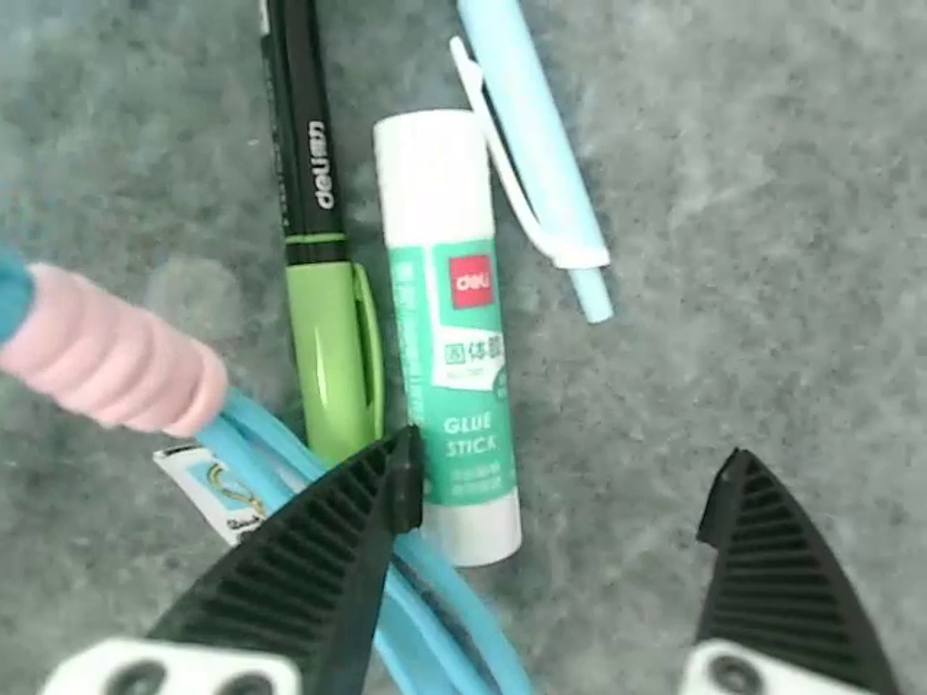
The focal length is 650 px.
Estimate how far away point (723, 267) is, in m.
0.135
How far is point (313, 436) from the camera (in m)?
0.129
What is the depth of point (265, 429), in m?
0.120
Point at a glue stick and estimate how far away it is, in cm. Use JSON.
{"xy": [446, 333], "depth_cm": 12.2}
